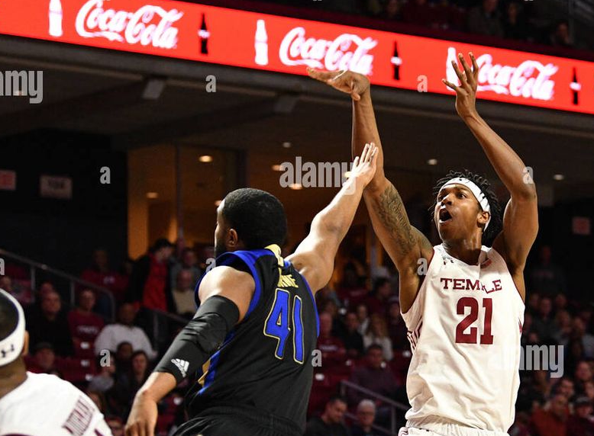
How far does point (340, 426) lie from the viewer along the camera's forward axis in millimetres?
13242

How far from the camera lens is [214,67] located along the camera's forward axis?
51.7 feet

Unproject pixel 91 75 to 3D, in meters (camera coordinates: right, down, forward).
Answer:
(-2.18, -1.52, 15.71)

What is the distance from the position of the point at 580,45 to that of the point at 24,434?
61.9ft

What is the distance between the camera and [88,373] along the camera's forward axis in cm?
1396

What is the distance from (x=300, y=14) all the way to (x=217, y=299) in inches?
458

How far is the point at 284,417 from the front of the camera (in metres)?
4.99

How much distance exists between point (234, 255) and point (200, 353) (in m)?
0.58

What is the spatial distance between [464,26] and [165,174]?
14.8ft

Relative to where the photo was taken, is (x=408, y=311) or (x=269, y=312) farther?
(x=408, y=311)

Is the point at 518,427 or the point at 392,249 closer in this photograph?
the point at 392,249

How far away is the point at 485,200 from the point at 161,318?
9.60 metres

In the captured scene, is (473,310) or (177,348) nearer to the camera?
(177,348)

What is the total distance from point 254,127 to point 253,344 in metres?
13.7

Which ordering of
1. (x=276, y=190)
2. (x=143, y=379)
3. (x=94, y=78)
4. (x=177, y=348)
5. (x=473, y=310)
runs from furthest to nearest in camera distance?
(x=276, y=190)
(x=94, y=78)
(x=143, y=379)
(x=473, y=310)
(x=177, y=348)

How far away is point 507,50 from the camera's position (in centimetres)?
1741

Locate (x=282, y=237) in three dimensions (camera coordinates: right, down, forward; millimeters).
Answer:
(-48, 67, 5084)

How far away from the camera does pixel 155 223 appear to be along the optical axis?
20.0 m

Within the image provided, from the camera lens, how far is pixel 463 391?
621cm

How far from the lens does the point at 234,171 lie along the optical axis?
791 inches

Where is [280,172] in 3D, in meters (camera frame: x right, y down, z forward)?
(-0.23, -0.62, 20.31)

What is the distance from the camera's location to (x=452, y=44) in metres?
17.0

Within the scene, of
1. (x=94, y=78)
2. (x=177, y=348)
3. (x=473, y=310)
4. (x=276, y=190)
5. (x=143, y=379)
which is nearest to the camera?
(x=177, y=348)
